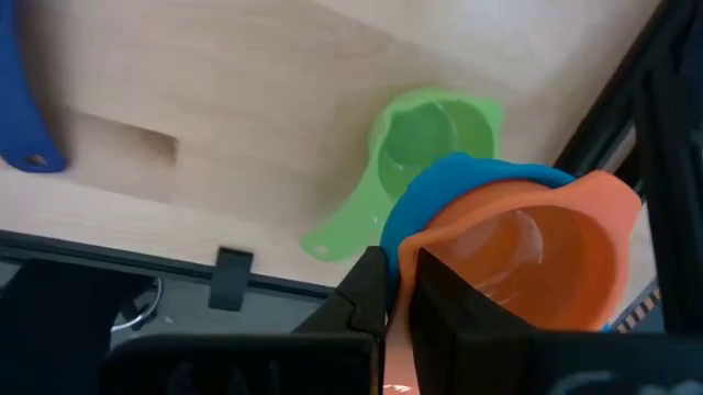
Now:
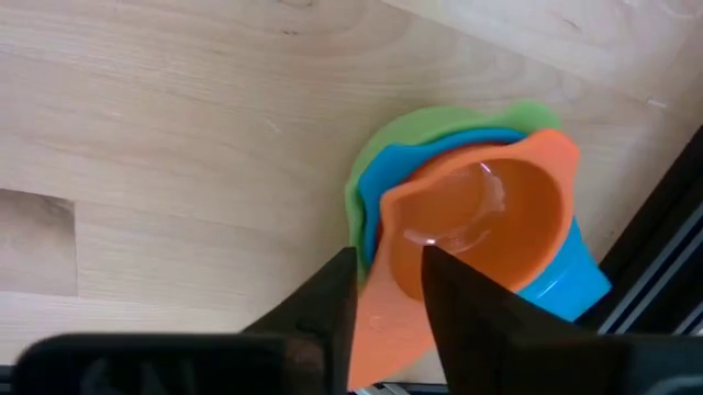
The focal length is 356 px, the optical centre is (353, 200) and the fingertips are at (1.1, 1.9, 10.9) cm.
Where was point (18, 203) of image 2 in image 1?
[142, 137]
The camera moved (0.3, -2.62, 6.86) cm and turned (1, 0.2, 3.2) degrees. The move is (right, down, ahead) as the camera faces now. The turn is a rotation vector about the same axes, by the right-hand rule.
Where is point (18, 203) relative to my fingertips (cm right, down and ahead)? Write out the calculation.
Same point in image 1: (142, 137)
Lens distortion: small
Without the rotation = (142, 137) rotated by (-1, -0.2, -3.2) degrees = (138, 155)
Disparity in x = 138 - 18 = 120 px
Pixels from centre = 138 - 353 = -215 px
Depth = (focal length × move right - pixels from centre × move ahead) / disparity = (356 × 0.3 - (-215) × 6.86) / 120 = (106.8 - (-1474.9)) / 120 = 1581.7 / 120 = 13.2 cm
Right of the camera ≈ -12.6 cm
Down from the camera ≈ 0.1 cm
Offset = (right, down, depth) - fingertips = (-12.6, 0.1, 13.2) - (1.1, 1.9, 10.9) = (-13.7, -1.8, 2.3) cm
Between the fingers? no
